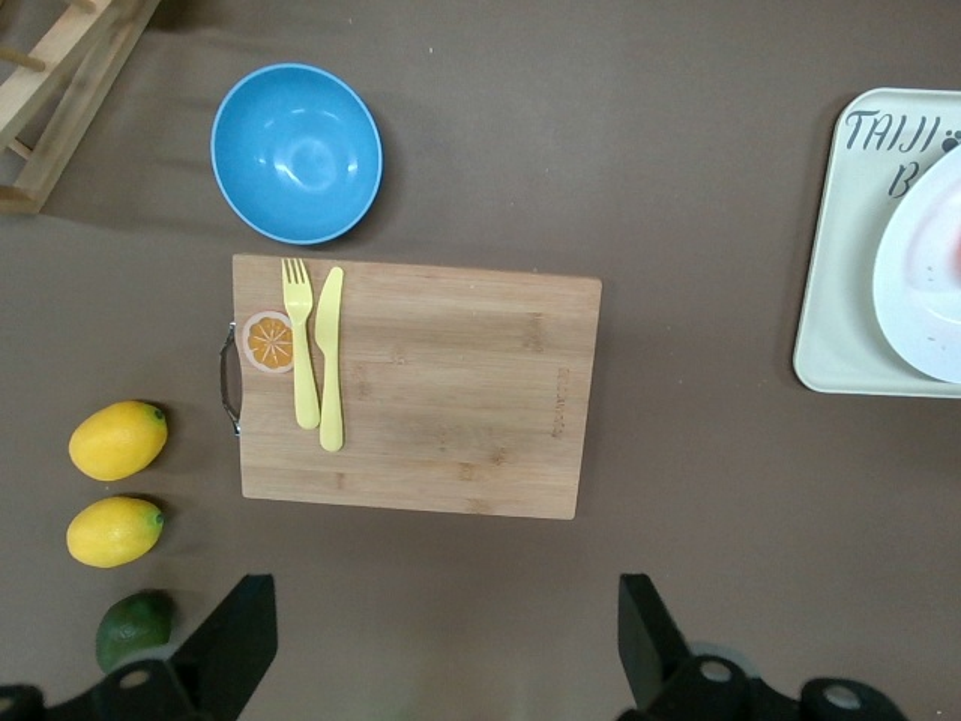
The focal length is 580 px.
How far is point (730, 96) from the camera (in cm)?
48.9
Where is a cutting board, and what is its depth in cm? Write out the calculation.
Position in the image: (434, 391)
Edges: (239, 375), (588, 400)
Size in pixels = √((588 − 239)² + (400 − 375)²) = 350 px
True size ≈ 32.4 cm
Distance = focal length × true size / size in pixels = 580 × 32.4 / 350 = 53.7 cm
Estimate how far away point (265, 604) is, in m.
0.144
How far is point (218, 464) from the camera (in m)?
0.571
